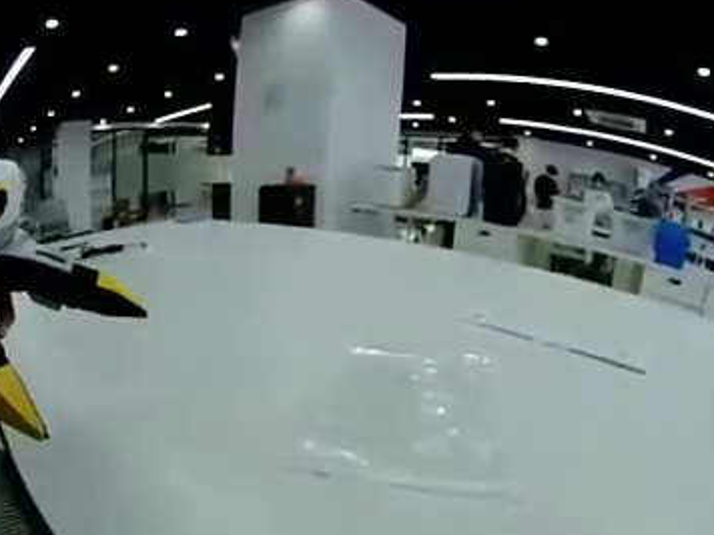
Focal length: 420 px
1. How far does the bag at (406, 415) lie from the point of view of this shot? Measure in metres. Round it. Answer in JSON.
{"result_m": 0.4}
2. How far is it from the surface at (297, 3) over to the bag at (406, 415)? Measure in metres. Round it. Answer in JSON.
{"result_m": 3.2}
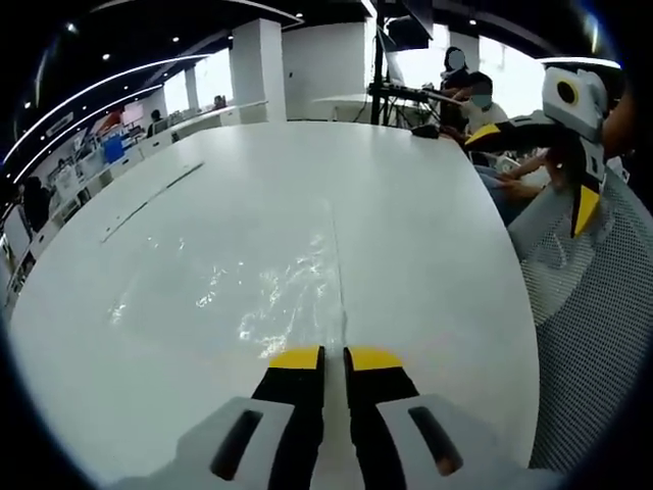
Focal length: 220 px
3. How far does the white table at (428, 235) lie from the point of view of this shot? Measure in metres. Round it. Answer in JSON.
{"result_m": 0.2}
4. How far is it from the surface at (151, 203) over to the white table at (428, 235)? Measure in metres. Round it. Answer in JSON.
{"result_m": 0.5}
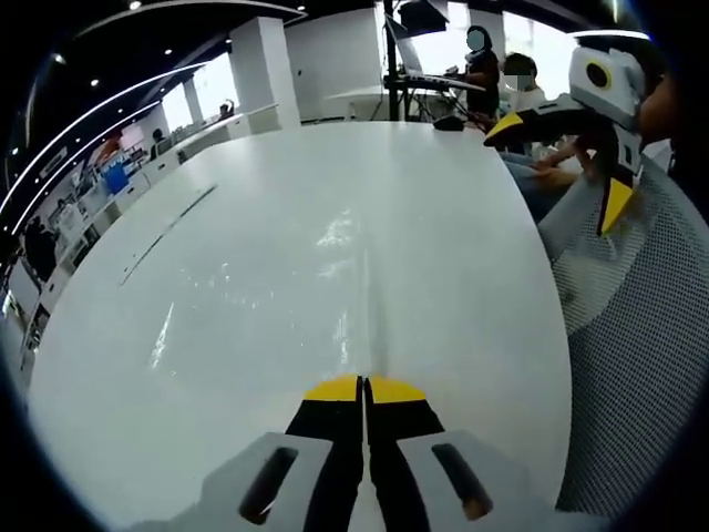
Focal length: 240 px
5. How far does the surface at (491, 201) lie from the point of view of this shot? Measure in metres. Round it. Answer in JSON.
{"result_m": 0.3}
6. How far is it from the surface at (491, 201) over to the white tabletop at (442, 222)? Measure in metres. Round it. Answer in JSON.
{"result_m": 0.1}
